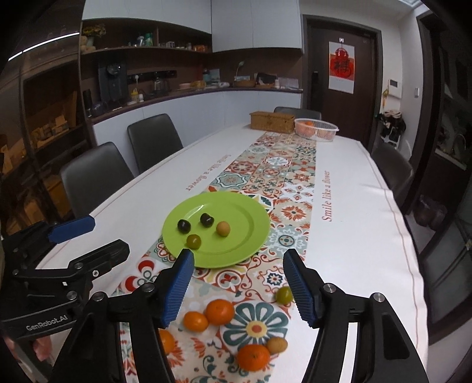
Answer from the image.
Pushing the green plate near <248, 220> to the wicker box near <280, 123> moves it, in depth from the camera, farther
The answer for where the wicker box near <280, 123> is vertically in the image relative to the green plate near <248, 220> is up.
